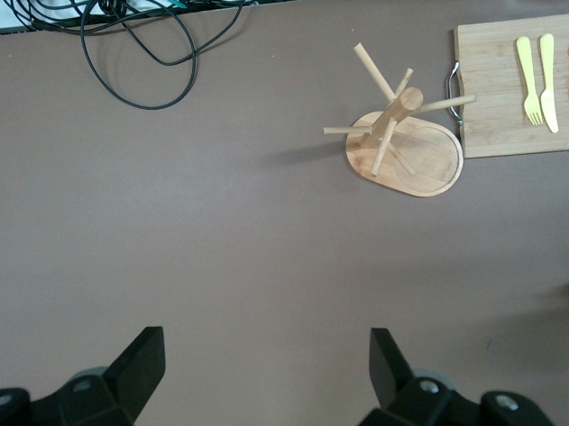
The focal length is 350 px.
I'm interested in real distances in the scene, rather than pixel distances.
<question>How far from the point at (x=479, y=226) is the point at (x=13, y=143)?</question>
<answer>approximately 91.9cm</answer>
<question>How far from the point at (x=327, y=359) is the point at (x=173, y=119)?</question>
<answer>approximately 55.4cm</answer>
<question>How far from the point at (x=399, y=299) is the point at (x=342, y=233)?</question>
<answer>approximately 16.7cm</answer>
<question>Tell me how far into the scene the point at (x=399, y=299) sits, measured from the camera.</question>
<answer>approximately 66.3cm</answer>
<question>What is the distance between the camera and the point at (x=173, y=119)?</question>
<answer>approximately 67.7cm</answer>
<question>Range to the point at (x=323, y=380)?</question>
<answer>approximately 67.7cm</answer>
